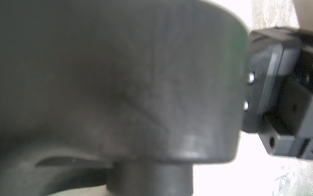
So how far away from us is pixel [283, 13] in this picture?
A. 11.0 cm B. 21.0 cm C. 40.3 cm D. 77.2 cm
C. 40.3 cm
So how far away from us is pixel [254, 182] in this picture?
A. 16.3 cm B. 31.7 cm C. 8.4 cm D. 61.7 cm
B. 31.7 cm
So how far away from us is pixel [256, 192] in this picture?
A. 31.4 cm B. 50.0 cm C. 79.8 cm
A. 31.4 cm
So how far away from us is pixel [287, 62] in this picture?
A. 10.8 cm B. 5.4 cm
A. 10.8 cm
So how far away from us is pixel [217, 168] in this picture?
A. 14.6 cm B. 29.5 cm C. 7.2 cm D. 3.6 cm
B. 29.5 cm
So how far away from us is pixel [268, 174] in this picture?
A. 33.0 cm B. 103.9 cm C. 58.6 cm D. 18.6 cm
A. 33.0 cm
